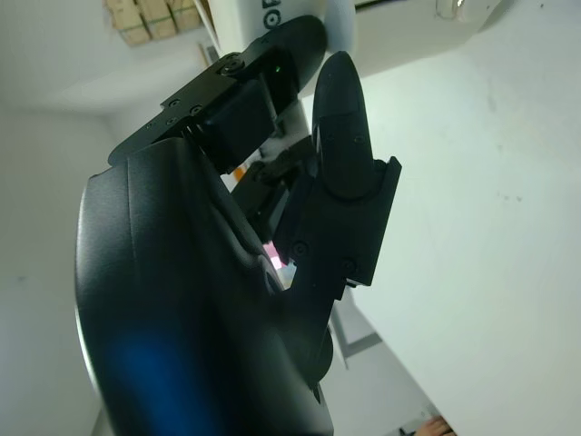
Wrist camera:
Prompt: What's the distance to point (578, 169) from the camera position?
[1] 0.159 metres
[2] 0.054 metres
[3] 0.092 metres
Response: 1

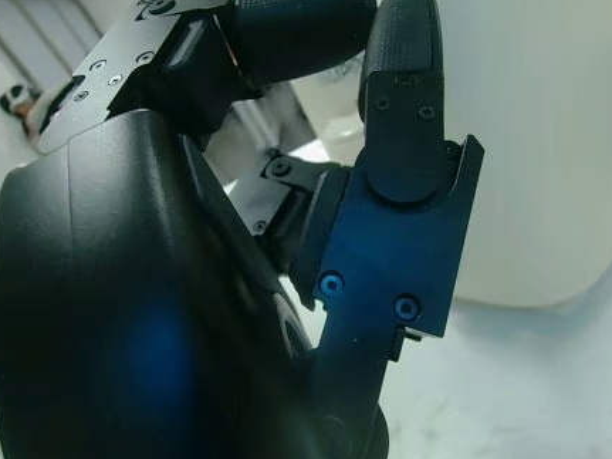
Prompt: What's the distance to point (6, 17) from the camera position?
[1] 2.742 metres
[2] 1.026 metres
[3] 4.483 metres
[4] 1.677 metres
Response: 1

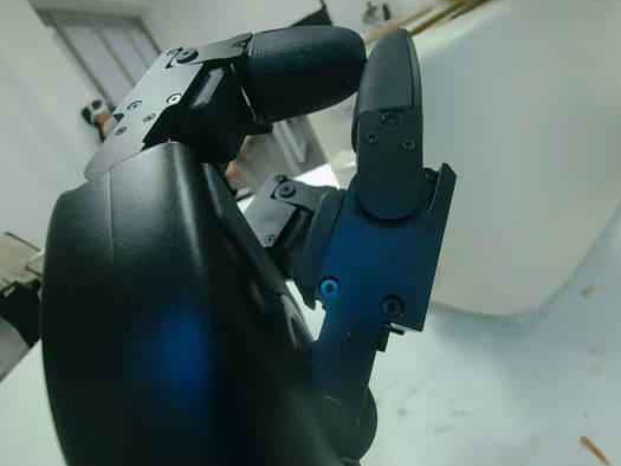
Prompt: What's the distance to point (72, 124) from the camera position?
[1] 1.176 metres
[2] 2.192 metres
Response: 2

